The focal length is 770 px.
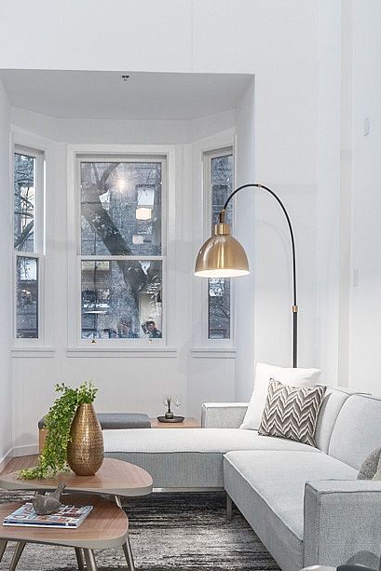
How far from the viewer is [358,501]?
7.58ft

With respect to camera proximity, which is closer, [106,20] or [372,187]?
[372,187]

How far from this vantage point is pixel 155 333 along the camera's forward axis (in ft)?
22.6

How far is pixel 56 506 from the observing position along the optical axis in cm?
277

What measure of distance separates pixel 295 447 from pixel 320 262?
5.82 ft

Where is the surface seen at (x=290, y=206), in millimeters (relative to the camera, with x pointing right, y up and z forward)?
(725, 565, 5846)

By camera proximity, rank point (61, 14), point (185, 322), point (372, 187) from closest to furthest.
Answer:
point (372, 187), point (61, 14), point (185, 322)

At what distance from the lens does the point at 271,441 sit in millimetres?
4496

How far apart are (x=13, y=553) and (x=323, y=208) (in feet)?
11.0

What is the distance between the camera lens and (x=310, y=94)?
19.5ft

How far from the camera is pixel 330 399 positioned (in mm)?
4562

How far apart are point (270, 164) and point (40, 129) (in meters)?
2.16

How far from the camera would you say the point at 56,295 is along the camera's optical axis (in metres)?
6.78

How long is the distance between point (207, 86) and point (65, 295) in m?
2.13

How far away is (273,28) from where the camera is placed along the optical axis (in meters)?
5.96

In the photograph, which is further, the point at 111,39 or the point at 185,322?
the point at 185,322

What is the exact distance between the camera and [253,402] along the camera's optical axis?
5001mm

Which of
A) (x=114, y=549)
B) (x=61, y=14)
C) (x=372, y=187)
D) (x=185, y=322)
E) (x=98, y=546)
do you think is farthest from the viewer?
(x=185, y=322)

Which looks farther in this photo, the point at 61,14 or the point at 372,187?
the point at 61,14

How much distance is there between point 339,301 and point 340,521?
3.03 meters

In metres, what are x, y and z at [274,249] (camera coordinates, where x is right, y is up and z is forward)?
(0.61, 0.25, 5.82)

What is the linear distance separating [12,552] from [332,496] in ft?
5.85

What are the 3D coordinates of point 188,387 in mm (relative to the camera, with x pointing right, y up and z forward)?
(-21, -922, 6818)
